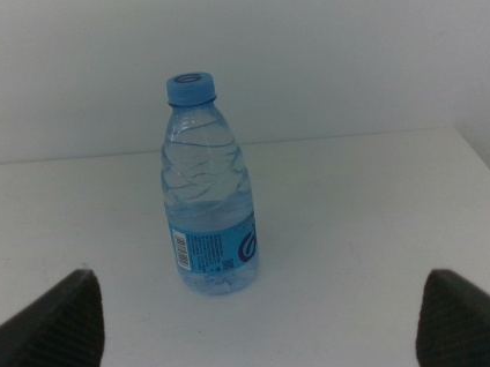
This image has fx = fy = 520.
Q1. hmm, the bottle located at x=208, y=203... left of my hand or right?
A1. Left

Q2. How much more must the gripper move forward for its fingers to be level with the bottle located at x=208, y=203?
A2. 22.6 cm

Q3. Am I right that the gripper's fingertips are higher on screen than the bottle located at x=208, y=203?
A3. No

